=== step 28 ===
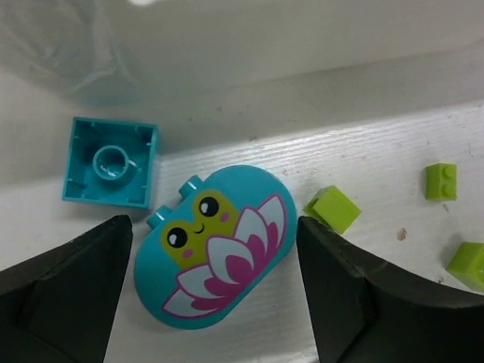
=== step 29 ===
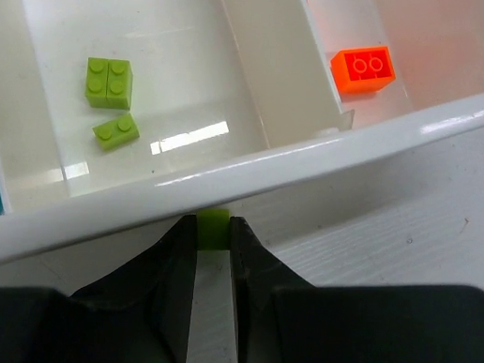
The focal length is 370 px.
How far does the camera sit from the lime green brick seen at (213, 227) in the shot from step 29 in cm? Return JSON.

{"estimate_cm": 14.3}

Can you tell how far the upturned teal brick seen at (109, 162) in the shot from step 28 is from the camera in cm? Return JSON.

{"estimate_cm": 13.7}

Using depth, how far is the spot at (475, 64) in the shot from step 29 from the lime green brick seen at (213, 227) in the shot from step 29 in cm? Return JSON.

{"estimate_cm": 12.1}

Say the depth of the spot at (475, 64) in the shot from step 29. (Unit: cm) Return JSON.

{"estimate_cm": 14.4}

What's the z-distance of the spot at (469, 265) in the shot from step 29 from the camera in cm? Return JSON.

{"estimate_cm": 17.4}

